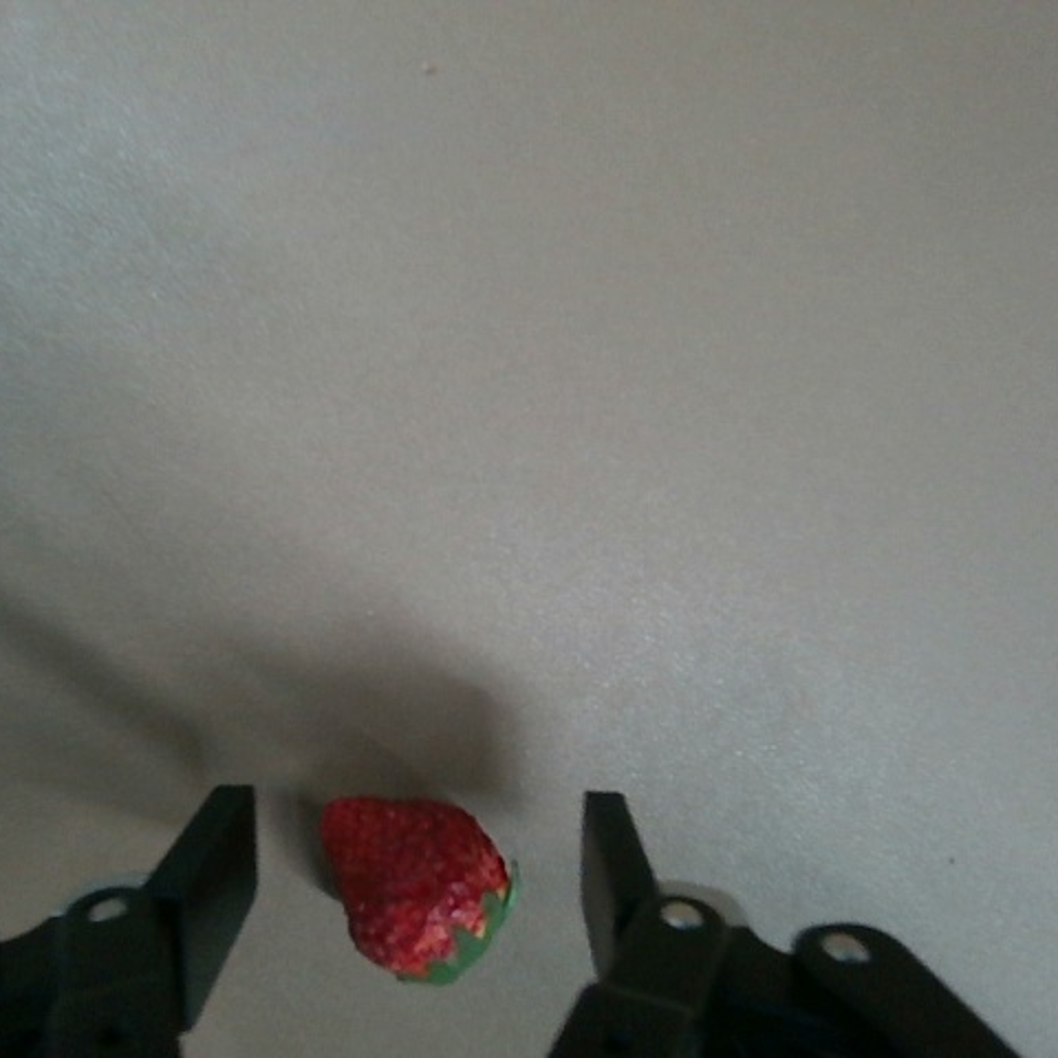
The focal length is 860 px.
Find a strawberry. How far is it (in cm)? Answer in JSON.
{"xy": [424, 876], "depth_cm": 15.2}
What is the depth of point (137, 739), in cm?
16.2
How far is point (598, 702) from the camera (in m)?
0.175
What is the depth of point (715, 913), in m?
0.114
